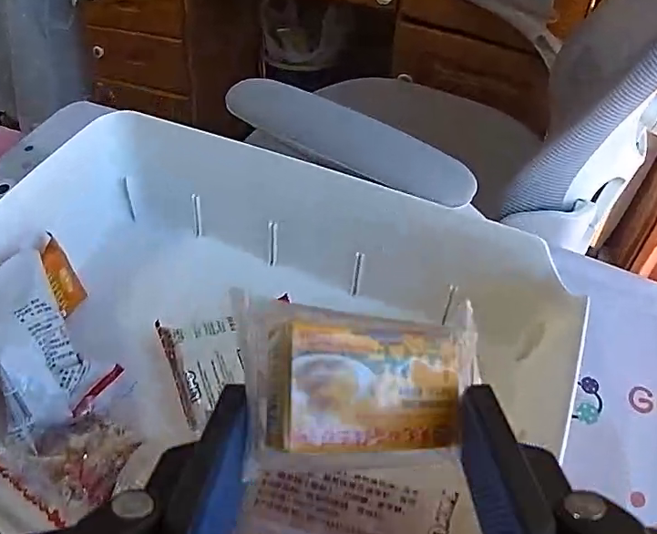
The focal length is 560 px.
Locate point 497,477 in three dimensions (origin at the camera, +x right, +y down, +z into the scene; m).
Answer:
(0.028, 0.035, 0.084)

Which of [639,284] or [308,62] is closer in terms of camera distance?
[639,284]

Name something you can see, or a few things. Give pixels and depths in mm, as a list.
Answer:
- yellow packet (369, 387): 111 mm

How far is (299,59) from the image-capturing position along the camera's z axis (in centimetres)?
142.7

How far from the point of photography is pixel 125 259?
371mm

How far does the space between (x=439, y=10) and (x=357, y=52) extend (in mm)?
527

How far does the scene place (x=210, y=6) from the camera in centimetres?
121.8

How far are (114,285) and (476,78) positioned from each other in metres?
0.84

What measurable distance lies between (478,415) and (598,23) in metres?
0.72

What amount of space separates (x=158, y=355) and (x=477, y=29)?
2.770 feet

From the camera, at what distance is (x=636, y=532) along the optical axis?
6.4 centimetres

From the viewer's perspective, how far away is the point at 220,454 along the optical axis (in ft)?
0.30

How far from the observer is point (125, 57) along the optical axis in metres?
1.29

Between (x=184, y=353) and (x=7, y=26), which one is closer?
(x=184, y=353)

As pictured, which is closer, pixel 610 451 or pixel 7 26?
pixel 610 451

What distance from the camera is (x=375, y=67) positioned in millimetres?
1418

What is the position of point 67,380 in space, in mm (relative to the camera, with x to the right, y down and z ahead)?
(-133, 58, 258)

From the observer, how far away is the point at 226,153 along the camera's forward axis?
32.8cm
